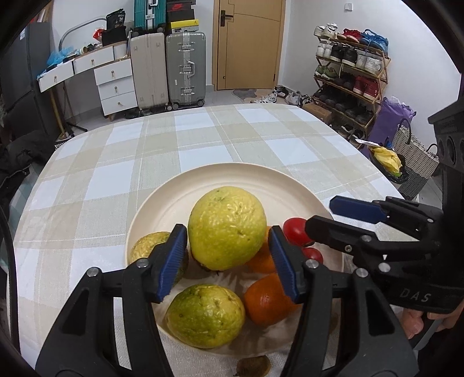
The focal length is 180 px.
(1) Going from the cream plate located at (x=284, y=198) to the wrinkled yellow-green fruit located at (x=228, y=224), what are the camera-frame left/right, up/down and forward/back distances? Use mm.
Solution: 79 to the left, 2 down and 139 back
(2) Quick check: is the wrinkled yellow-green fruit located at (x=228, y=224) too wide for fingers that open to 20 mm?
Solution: yes
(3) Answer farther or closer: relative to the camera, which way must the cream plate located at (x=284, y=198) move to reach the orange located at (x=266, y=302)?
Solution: closer
